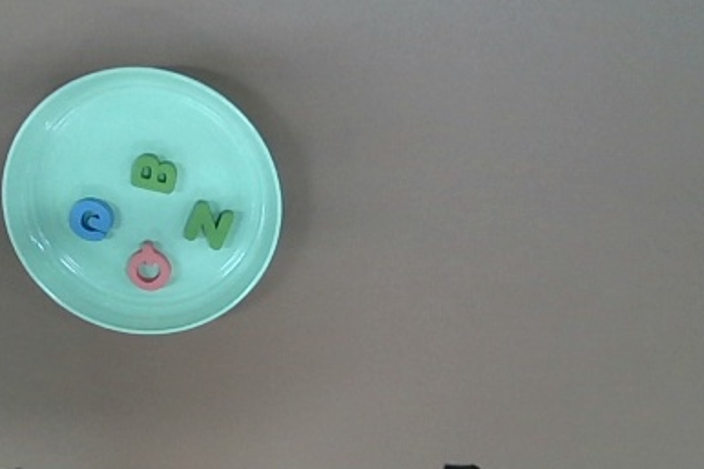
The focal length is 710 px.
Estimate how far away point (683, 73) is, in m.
0.496
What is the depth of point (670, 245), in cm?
53.7
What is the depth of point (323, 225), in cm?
53.3
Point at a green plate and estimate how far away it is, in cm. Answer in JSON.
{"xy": [141, 190], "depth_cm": 52.2}
